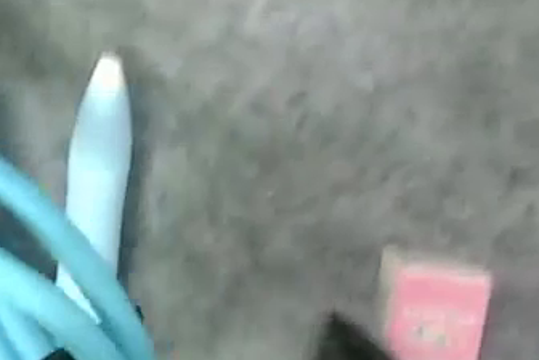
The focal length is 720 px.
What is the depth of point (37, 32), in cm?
13.3
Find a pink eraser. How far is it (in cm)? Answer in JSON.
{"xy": [433, 328], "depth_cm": 13.0}
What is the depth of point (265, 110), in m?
0.14
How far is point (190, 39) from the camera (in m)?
0.13
